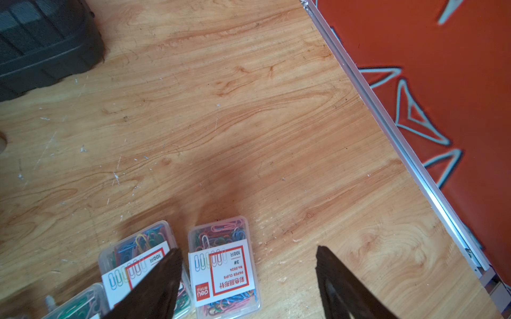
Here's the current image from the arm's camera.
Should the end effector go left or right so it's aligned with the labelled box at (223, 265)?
left
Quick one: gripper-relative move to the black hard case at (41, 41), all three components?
0.180 m to the left, then 0.101 m up, then 0.112 m forward
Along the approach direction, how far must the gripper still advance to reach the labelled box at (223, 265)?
0.030 m
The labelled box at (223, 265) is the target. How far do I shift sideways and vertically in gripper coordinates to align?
0.022 m to the left, then 0.051 m down
